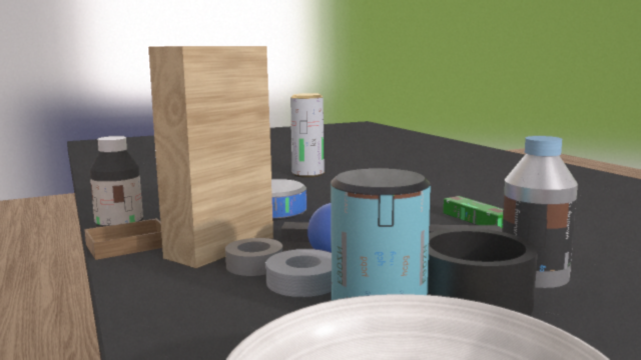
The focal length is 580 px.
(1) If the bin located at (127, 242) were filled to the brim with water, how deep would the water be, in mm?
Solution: 16
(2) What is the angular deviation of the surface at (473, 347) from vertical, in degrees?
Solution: 40
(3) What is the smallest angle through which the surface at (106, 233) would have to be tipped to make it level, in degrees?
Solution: 90
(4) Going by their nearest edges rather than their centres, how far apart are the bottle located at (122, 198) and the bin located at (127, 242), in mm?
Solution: 6
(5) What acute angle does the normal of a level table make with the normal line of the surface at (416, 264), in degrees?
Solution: 90
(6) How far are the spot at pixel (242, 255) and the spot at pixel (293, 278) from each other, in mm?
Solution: 71
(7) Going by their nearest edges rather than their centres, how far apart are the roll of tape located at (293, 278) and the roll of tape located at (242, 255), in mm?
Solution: 4
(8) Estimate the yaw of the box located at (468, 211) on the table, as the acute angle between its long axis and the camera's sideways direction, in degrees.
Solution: 60
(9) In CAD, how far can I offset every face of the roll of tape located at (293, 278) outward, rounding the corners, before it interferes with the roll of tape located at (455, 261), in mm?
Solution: 69
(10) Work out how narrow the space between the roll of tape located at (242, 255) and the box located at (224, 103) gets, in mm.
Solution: 12
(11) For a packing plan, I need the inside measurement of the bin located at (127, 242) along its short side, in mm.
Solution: 51
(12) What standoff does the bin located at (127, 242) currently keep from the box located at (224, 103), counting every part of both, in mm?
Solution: 24
